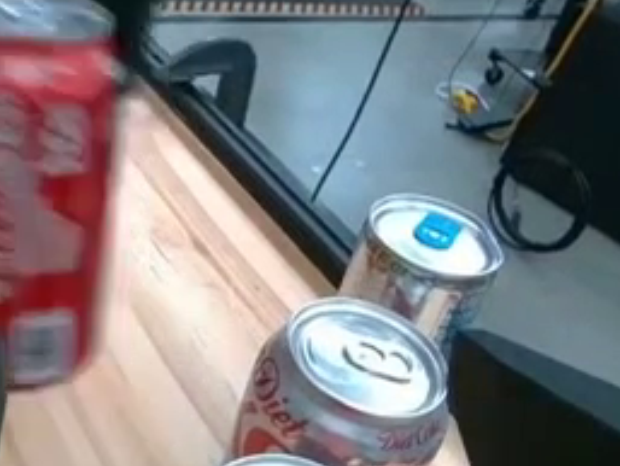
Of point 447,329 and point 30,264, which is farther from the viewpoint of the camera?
point 447,329

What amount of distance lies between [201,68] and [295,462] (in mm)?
484

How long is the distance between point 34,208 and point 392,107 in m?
2.690

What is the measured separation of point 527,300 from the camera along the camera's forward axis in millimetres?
2017

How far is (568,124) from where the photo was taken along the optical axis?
237.0 cm

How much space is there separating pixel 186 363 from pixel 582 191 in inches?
77.23

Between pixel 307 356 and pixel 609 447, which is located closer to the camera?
pixel 609 447

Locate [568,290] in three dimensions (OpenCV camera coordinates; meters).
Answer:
(0.629, 0.145, 2.110)

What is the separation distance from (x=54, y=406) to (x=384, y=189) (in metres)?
2.018

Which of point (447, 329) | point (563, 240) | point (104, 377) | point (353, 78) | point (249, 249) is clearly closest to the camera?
point (447, 329)

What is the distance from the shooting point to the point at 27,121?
0.676 feet

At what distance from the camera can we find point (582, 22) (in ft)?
7.535

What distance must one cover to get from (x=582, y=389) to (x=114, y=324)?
35.2 cm

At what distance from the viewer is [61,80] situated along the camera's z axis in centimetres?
20.7

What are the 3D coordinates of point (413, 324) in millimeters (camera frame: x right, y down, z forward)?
(35, 32, 287)

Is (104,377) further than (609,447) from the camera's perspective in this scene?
Yes

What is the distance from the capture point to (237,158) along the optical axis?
57.7 cm

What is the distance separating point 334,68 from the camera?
300.1 cm

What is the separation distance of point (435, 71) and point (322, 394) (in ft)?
10.239

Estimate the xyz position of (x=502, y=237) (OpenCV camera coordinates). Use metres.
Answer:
(0.503, 0.013, 2.240)

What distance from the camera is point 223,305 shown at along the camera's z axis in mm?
454

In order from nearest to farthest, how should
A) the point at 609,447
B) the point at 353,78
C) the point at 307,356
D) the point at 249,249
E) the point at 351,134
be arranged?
the point at 609,447 < the point at 307,356 < the point at 249,249 < the point at 351,134 < the point at 353,78

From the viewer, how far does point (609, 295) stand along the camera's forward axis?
214.1 cm
